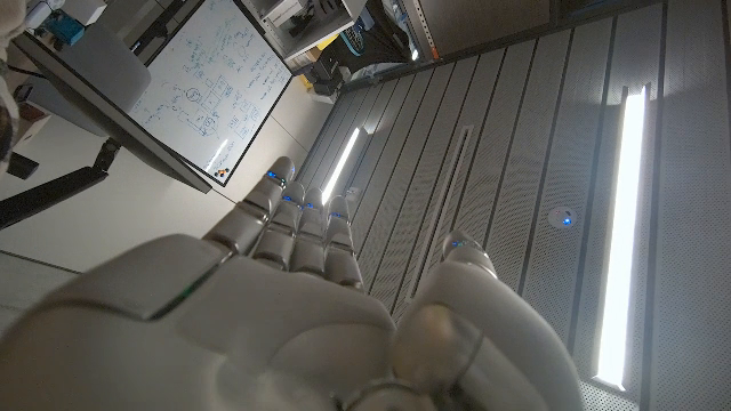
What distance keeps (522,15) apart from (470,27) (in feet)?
1.10

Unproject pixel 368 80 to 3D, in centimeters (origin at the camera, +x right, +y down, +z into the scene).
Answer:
(8.2, -127.6, 266.2)

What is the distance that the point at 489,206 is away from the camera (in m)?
1.45

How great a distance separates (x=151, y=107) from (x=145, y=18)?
1.755 feet

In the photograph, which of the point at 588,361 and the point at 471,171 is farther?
the point at 471,171

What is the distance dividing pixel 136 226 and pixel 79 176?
149.6cm

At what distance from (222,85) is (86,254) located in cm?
139.4

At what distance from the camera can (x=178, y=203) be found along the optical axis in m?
2.00

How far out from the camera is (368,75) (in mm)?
2624

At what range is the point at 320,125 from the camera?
9.227 feet

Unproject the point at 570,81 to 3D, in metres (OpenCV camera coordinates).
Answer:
(1.231, -0.706, 1.486)

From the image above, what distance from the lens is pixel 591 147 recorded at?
1280 mm

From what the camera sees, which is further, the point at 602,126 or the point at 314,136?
the point at 314,136

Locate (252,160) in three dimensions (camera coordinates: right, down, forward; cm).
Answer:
(-99.7, -43.9, 234.4)

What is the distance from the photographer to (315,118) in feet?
9.06

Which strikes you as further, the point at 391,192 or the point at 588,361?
the point at 391,192

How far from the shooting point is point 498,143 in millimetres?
1575

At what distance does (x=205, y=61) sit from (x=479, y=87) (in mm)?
1980

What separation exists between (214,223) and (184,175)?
1.82 m

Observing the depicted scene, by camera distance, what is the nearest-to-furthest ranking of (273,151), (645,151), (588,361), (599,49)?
1. (588,361)
2. (645,151)
3. (599,49)
4. (273,151)

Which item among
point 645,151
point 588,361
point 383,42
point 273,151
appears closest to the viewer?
point 588,361

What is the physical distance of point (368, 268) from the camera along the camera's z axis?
172.4 centimetres

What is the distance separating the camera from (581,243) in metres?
1.14
